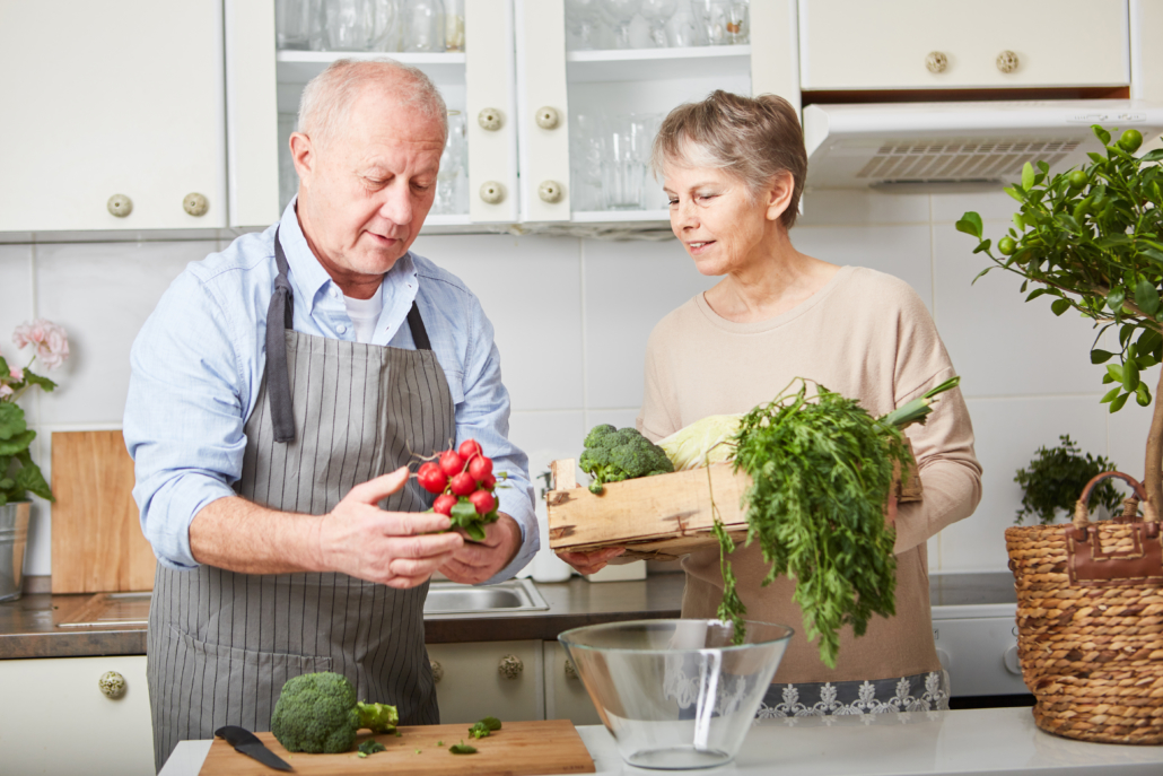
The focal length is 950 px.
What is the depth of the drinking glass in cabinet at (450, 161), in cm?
204.9
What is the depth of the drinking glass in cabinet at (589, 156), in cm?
206.4
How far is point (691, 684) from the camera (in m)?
0.92
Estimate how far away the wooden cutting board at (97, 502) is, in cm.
215.8
